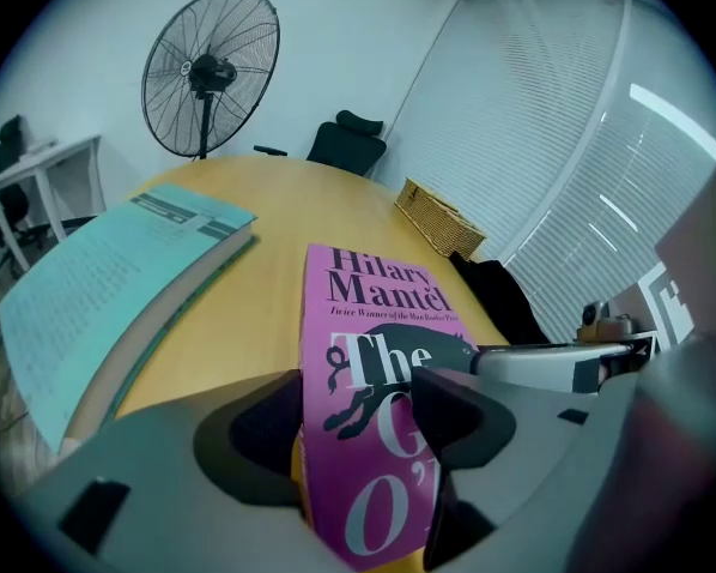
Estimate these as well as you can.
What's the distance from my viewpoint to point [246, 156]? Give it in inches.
~16.4 inches

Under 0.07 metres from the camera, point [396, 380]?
no

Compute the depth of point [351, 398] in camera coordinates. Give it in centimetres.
~8.9 centimetres

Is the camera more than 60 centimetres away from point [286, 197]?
no

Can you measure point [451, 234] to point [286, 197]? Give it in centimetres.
~35.7 centimetres

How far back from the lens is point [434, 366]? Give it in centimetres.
~11.0 centimetres

